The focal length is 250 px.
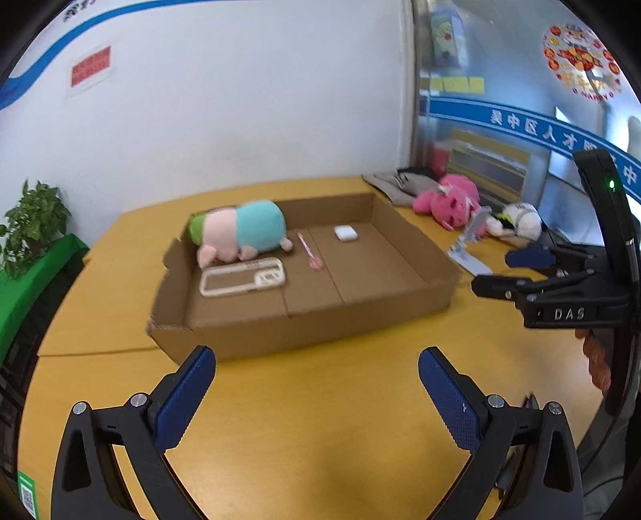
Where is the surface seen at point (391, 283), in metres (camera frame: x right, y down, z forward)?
(0.130, 0.012, 0.426)

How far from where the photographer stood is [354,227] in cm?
59.3

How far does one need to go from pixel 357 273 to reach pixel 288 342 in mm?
204

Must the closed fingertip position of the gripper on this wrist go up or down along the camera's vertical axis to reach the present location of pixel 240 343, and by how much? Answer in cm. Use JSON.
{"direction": "down", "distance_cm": 4.5}

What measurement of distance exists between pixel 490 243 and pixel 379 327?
486 mm

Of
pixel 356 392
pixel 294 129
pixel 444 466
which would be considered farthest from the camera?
pixel 294 129

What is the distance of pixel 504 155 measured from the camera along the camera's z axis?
62.2cm

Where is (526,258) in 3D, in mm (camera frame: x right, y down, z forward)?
(203, -17, 177)

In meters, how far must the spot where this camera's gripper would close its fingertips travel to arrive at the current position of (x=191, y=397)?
0.072

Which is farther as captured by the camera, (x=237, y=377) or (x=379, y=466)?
(x=237, y=377)

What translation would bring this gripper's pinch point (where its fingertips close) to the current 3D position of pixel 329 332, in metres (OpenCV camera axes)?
(0.015, 0.037, 0.178)

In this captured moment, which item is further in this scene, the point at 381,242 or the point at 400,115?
the point at 400,115

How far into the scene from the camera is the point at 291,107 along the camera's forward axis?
806 millimetres

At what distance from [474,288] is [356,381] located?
0.588 feet

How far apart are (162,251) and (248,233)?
28.5cm

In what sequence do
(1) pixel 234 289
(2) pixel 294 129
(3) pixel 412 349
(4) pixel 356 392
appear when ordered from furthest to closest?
1. (2) pixel 294 129
2. (1) pixel 234 289
3. (3) pixel 412 349
4. (4) pixel 356 392

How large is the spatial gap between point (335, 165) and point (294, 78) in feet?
1.416

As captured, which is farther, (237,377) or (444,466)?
(237,377)

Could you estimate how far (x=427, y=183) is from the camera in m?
0.818

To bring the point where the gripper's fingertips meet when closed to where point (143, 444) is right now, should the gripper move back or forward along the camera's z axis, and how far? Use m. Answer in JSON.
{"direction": "back", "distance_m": 0.087}

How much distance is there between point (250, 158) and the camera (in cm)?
88.5

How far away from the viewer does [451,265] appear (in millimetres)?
352

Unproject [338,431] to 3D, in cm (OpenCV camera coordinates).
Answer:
(2.1, 16.7, 22.6)

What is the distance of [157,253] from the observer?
52.0 cm

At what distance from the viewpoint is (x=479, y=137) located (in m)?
0.700

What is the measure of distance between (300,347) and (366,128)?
999 mm

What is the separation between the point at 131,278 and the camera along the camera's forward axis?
0.436 metres
